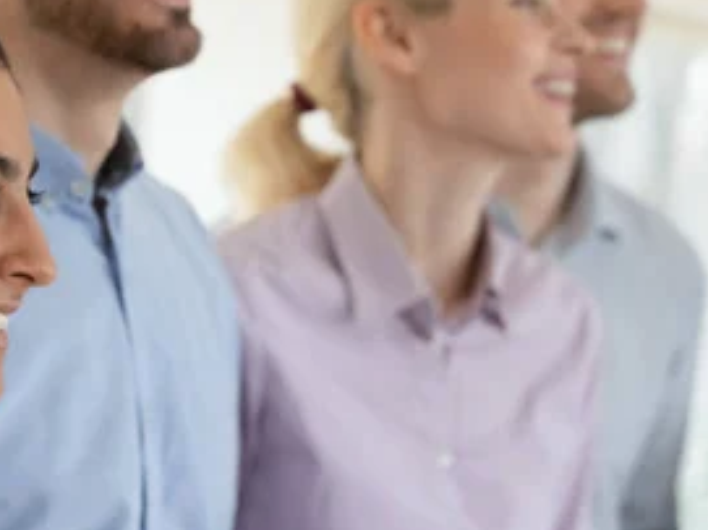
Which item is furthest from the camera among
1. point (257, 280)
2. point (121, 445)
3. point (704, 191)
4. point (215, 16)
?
point (704, 191)

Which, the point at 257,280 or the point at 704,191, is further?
the point at 704,191

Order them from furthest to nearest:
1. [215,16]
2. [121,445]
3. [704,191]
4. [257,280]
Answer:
[704,191], [215,16], [257,280], [121,445]

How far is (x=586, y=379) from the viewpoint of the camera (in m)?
1.84

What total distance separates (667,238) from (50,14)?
114 cm

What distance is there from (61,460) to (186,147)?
9.33ft

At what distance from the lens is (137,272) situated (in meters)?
1.34

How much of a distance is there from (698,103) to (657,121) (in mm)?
169

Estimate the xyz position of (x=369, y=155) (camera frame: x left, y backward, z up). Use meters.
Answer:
(-0.01, -1.81, 0.10)

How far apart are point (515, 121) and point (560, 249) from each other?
46 cm

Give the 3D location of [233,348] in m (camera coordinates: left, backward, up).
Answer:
(0.10, -1.49, -0.07)

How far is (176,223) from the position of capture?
4.84 ft

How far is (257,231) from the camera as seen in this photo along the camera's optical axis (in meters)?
1.74

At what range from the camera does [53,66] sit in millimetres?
1303

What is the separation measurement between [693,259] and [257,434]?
2.74 ft

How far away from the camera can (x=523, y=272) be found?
1.84m

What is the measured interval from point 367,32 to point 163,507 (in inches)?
25.1

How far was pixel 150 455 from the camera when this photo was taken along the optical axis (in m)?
1.28

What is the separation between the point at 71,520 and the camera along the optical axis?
1.21 metres

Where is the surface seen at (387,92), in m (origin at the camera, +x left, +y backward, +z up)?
(-0.03, -1.79, 0.16)

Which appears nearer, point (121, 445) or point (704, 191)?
point (121, 445)

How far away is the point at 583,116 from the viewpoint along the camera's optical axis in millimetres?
2174

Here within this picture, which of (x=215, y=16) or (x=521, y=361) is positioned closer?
(x=521, y=361)
